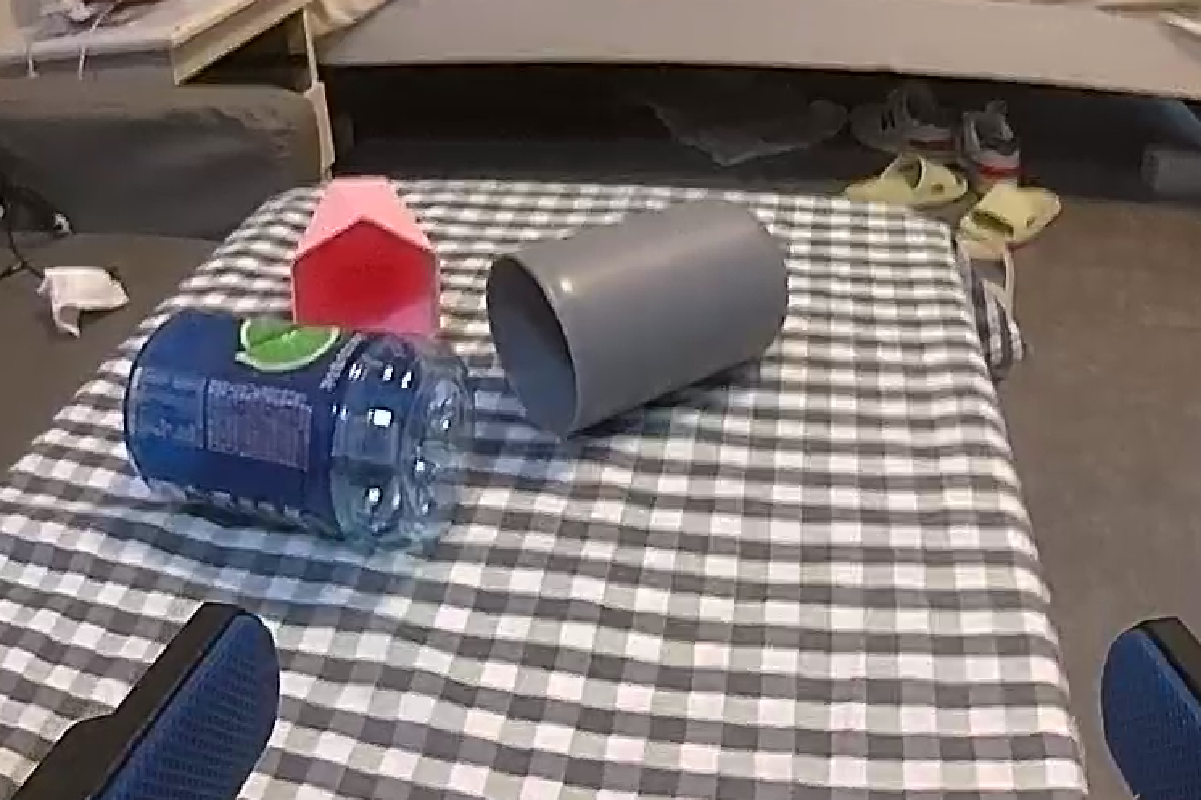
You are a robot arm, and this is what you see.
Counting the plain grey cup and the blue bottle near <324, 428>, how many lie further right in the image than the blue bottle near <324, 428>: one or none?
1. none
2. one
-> 2
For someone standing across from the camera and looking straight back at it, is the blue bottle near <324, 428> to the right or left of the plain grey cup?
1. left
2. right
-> 2
